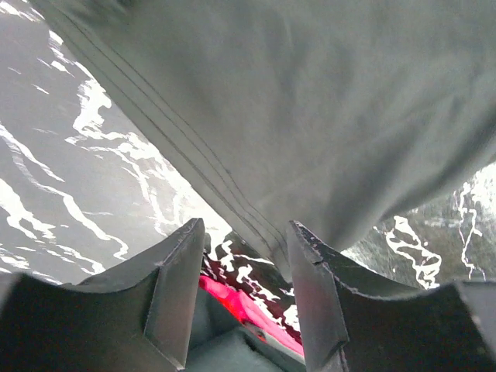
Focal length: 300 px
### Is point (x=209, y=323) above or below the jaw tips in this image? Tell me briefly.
Point (x=209, y=323) appears below the jaw tips in the image.

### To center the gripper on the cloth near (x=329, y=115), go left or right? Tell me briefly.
The cloth near (x=329, y=115) is positioned to the gripper's right.

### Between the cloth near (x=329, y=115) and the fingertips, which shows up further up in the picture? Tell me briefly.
The cloth near (x=329, y=115) is further up in the picture.

